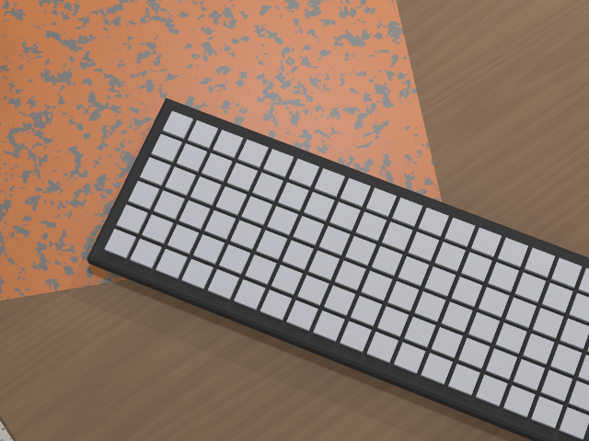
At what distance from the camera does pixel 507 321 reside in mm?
959

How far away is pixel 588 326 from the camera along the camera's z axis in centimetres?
95.5

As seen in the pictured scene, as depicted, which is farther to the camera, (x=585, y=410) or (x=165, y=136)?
(x=165, y=136)

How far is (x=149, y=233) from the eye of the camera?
3.213 feet

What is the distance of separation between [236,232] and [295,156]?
0.070 m

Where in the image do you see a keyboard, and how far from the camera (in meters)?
(357, 272), 0.969 meters

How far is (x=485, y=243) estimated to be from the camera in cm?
97.5

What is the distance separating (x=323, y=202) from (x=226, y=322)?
10.5 cm

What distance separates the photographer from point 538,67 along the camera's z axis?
1.041 meters

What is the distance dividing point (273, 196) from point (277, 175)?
0.055 feet

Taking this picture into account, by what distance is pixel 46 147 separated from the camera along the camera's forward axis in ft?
3.349

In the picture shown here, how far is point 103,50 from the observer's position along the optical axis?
1047mm

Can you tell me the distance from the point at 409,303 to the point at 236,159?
0.158m

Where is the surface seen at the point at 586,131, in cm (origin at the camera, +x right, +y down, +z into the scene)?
(20.6, -6.3, 102.3)

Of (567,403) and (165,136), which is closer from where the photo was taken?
(567,403)

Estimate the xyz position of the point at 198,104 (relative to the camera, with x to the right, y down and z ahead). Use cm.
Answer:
(-6.9, -8.3, 103.2)

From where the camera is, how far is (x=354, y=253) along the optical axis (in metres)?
0.974
